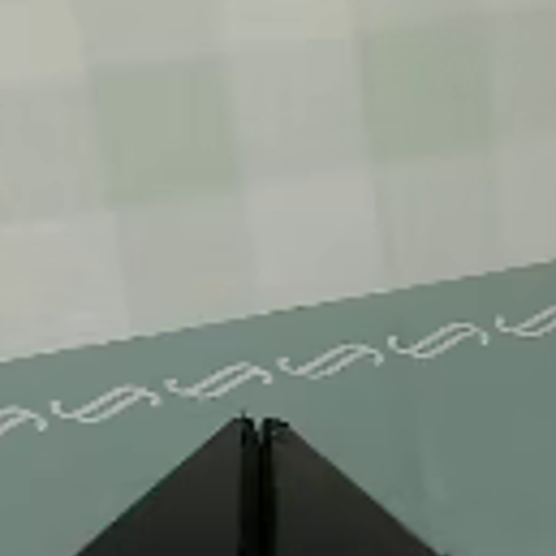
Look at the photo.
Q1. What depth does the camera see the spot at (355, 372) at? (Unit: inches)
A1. 12.6 in

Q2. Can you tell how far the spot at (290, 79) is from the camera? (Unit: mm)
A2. 301 mm

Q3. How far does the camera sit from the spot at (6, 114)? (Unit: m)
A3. 0.290 m

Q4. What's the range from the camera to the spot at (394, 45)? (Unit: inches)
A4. 11.9 in

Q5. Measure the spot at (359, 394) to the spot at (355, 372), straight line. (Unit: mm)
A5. 7 mm

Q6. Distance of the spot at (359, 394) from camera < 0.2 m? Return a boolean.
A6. false

